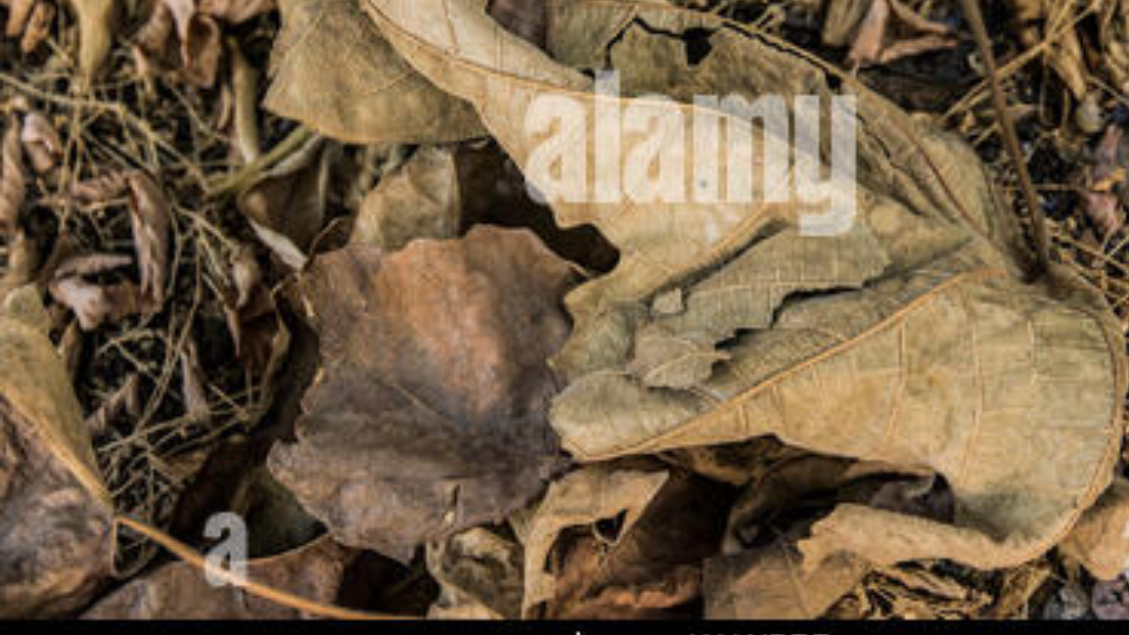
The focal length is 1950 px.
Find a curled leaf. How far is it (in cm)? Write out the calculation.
Location: (427, 388)
Edges: (357, 544), (498, 231)
Span in the image = √((498 - 357)² + (544 - 231)²) = 343 px
Real span ≈ 6.1 cm
Depth = focal length × real span / span in the image = 1950 × 6.1 / 343 = 34.7 cm
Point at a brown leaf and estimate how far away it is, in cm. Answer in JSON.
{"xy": [811, 335], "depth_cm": 32.4}
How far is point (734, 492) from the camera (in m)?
0.363
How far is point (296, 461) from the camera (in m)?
0.340
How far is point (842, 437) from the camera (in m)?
0.329
